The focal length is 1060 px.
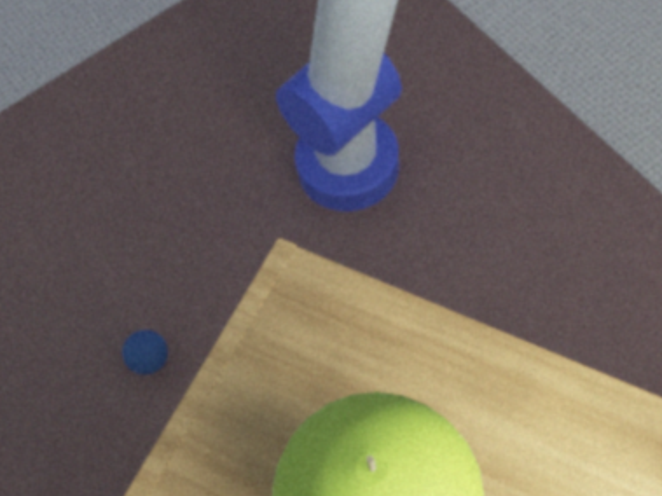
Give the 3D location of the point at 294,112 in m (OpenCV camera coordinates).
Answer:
(-0.032, -0.115, 0.907)

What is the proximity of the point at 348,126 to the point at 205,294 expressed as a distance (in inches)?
8.26

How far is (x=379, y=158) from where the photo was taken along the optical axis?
980 millimetres

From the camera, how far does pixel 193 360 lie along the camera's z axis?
93.6cm

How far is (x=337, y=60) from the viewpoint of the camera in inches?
31.78

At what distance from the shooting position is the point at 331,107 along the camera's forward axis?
87.2 cm

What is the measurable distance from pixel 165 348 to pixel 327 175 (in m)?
0.218

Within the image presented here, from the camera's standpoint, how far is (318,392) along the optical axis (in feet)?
1.455

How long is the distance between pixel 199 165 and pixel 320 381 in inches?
24.40

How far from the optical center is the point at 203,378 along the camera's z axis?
0.451 m

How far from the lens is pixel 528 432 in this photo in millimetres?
427

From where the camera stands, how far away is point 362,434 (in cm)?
36.1

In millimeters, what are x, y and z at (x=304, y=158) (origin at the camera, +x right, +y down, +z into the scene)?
(-25, -84, 988)
